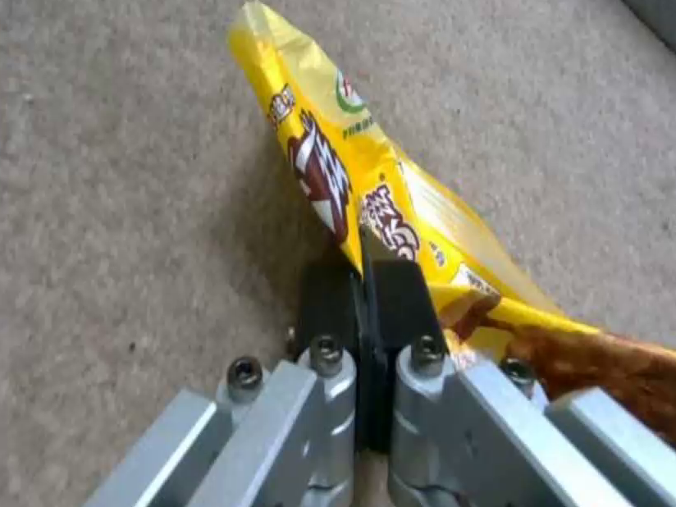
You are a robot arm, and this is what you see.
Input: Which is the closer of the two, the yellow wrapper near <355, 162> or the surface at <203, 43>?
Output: the yellow wrapper near <355, 162>
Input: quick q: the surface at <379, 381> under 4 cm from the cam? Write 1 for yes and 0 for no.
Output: 0
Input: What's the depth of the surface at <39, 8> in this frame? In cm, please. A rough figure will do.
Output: roughly 14 cm
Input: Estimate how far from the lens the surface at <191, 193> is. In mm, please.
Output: roughly 136 mm
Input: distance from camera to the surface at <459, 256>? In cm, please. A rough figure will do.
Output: roughly 14 cm
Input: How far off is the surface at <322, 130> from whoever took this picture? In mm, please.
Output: roughly 135 mm
